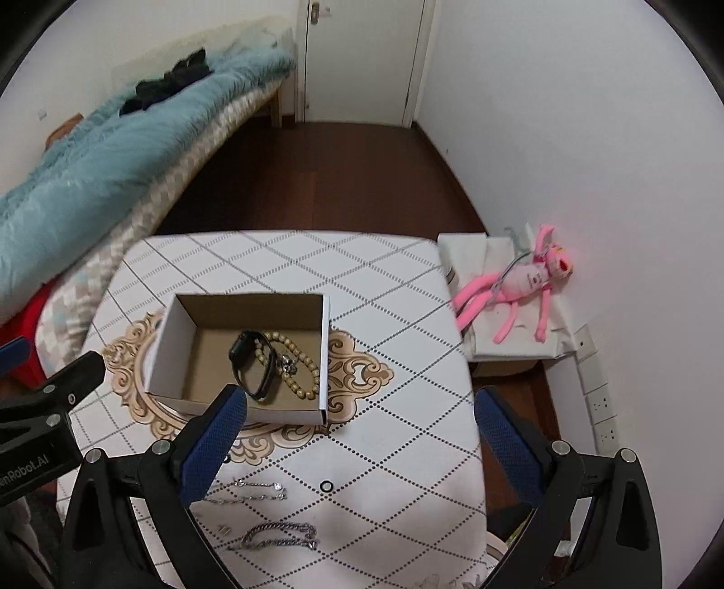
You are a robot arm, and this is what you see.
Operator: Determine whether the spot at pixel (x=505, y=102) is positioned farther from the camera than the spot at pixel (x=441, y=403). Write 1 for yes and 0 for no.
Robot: 1
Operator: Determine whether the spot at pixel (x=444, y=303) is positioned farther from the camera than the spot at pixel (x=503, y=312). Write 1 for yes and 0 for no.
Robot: 0
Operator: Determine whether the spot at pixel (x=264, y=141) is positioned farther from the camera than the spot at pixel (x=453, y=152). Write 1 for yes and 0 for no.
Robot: 1
